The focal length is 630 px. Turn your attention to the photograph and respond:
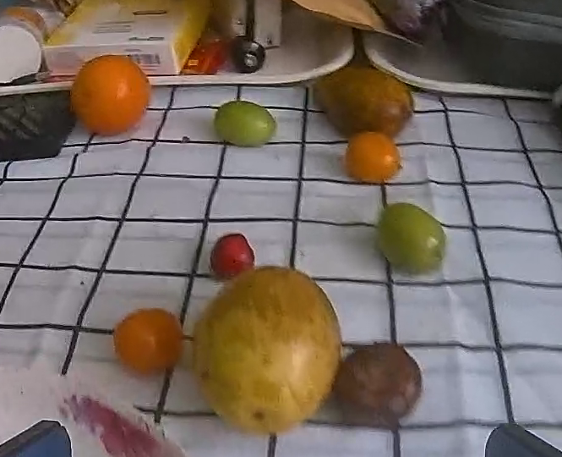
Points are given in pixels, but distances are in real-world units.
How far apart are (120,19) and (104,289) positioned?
0.856ft

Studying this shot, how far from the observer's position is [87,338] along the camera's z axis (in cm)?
27.1

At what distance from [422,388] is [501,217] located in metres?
0.130

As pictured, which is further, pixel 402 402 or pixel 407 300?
pixel 407 300

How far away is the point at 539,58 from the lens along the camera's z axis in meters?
0.378

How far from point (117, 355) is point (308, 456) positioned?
8.9 centimetres

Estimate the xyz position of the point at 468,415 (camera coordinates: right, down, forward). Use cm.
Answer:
(7.4, 7.3, 23.3)

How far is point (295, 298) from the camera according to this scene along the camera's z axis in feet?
0.727

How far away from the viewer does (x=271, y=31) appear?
481 millimetres

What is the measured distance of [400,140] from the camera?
0.386m

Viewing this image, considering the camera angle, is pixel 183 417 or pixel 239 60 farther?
pixel 239 60

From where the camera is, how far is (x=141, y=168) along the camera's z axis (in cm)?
37.0

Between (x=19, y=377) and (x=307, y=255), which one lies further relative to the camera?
(x=307, y=255)

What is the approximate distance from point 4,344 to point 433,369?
0.192m

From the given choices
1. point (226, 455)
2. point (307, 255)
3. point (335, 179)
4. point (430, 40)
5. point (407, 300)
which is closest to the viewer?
point (226, 455)

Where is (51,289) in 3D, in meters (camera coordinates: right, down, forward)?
(-0.113, 0.029, 0.296)

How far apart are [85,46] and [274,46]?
0.146 meters

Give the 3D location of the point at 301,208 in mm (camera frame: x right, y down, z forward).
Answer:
(11, -11, 337)

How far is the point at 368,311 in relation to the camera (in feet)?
0.914

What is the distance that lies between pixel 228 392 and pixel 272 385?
0.016 metres

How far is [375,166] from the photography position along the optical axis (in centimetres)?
34.4

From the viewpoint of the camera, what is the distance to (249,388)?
0.207 meters

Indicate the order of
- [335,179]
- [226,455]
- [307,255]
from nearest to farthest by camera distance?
1. [226,455]
2. [307,255]
3. [335,179]
